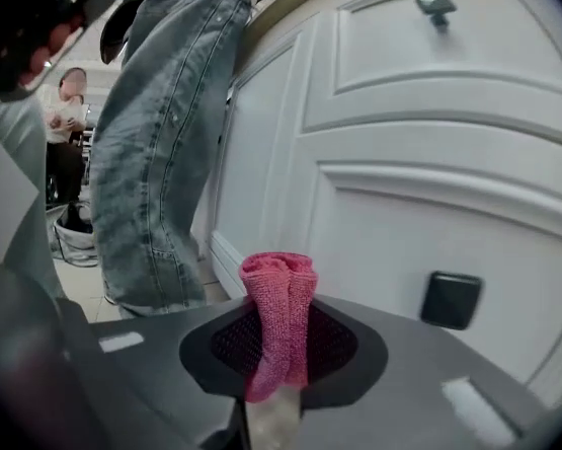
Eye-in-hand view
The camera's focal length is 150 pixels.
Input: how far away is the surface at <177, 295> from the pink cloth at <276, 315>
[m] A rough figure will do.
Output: That's roughly 0.29 m.
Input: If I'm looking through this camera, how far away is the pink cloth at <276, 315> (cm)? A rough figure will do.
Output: It's roughly 8 cm from the lens.
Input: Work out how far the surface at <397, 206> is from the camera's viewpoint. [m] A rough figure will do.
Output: The camera is 0.09 m from the surface at <397, 206>.
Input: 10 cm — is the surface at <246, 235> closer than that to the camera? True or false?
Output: false
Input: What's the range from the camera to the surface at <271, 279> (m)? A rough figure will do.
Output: 0.08 m from the camera.
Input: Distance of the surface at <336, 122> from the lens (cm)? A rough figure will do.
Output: Around 11 cm.
